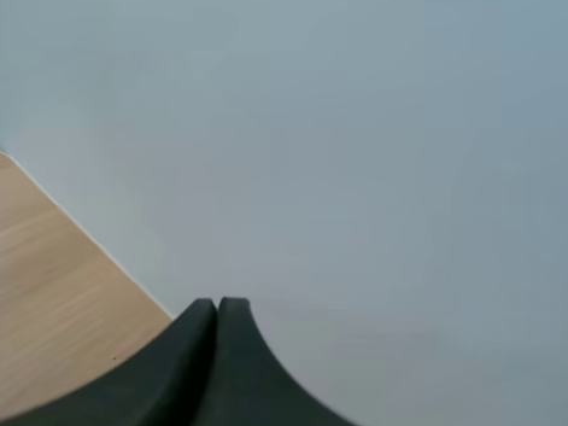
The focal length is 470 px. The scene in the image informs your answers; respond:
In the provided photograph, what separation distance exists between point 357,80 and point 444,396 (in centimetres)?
18.1

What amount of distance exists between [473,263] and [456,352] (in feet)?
0.189

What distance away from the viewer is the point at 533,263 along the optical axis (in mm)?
199

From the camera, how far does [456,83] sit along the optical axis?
189 mm

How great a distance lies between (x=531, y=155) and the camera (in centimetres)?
18.2

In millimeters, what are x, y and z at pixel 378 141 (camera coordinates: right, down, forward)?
(46, -35, 227)

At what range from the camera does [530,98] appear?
6.83 inches

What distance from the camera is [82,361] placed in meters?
0.367

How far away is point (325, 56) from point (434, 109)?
0.061 meters

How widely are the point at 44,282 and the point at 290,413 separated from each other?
0.399 metres

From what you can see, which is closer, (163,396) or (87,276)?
(163,396)

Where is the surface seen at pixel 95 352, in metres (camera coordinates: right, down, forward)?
(-0.150, 0.112, 0.374)

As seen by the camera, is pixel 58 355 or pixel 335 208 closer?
pixel 335 208

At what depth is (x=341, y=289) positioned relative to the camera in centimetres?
29.0

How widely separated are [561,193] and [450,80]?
6.1cm

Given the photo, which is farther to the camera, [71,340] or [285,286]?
[71,340]

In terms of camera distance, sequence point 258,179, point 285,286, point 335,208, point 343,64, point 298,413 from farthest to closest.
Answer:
point 285,286 → point 258,179 → point 335,208 → point 343,64 → point 298,413

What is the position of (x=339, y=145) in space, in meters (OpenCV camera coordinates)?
(0.029, -0.035, 0.243)

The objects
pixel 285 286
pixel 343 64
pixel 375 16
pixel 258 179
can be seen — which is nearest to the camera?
pixel 375 16

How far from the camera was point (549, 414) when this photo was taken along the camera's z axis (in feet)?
0.738

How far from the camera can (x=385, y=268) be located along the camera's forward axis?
25.8 centimetres

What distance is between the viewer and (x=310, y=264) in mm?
300

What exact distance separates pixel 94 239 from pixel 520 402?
38.9 cm
